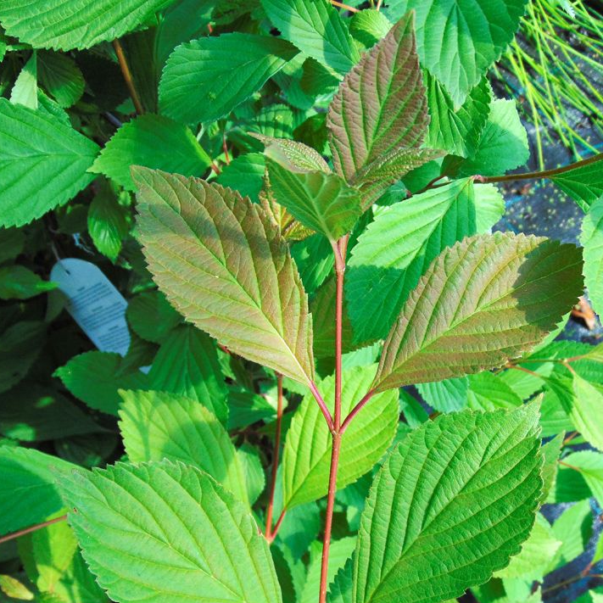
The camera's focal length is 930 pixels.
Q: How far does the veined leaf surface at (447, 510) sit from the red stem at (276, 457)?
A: 12.8 cm
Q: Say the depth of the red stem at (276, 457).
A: 42.4 cm
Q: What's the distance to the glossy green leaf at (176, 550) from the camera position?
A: 30.5 cm
